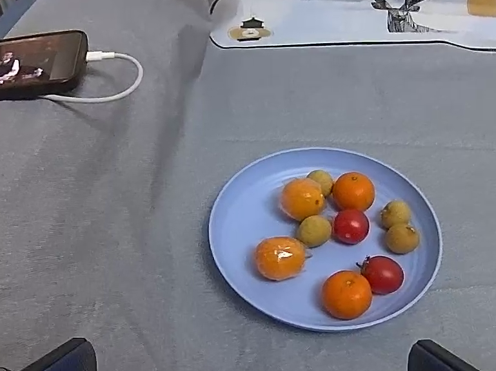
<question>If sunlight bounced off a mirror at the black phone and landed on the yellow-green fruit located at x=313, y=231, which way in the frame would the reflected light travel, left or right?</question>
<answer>Right.</answer>
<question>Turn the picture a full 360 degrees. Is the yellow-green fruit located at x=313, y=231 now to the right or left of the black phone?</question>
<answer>Right.</answer>
